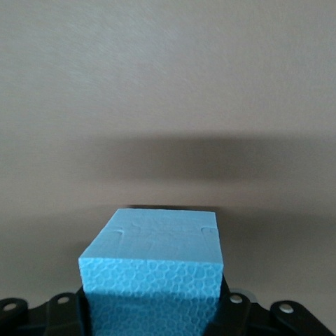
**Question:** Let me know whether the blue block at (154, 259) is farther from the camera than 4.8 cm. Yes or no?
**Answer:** Yes

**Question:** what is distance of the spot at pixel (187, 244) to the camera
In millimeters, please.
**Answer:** 123 mm

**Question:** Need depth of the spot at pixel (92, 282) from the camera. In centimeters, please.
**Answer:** 11.3 cm

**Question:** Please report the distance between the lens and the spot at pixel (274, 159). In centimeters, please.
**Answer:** 17.4 cm

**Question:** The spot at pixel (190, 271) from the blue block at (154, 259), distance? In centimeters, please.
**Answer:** 1.5 cm

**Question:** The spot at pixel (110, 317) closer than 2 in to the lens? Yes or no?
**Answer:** No

